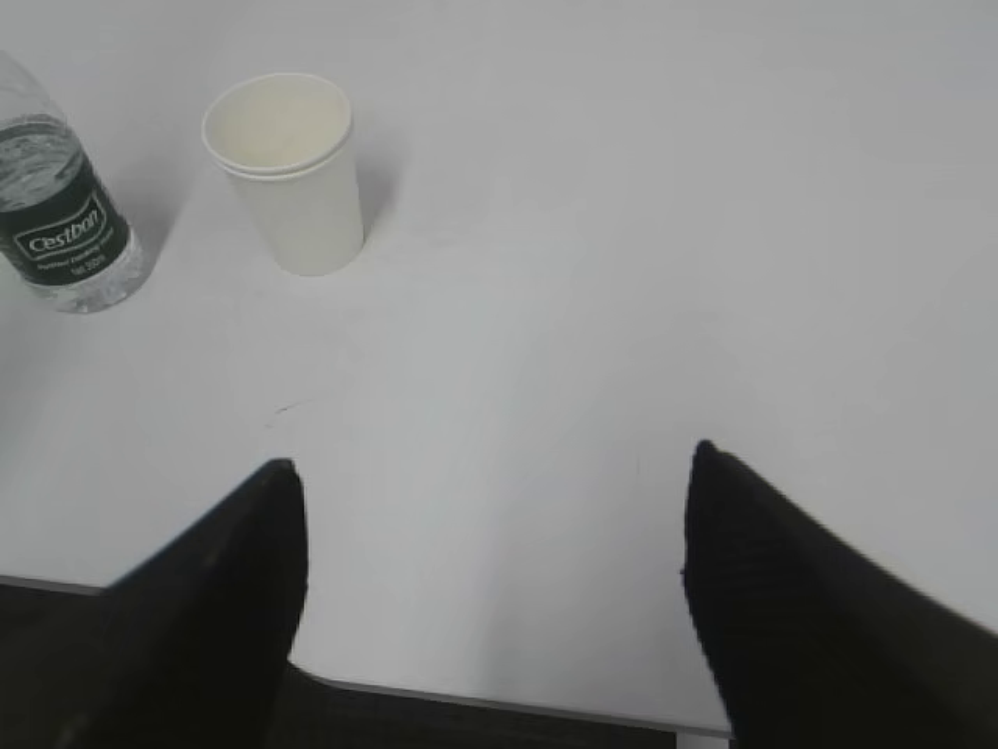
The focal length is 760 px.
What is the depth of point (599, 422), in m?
0.374
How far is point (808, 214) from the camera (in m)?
0.449
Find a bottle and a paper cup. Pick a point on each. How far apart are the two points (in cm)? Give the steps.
Bottle: at (67, 241), depth ≈ 37.9 cm
Paper cup: at (275, 131), depth ≈ 41.5 cm
Offset in the image plane ≈ 11.1 cm
Depth offset = 41.5 - 37.9 = 3.6 cm
Distance = √(offset in the image plane² + depth offset²) = √(11.1² + 3.6²) = 11.7 cm
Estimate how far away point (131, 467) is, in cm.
36.7
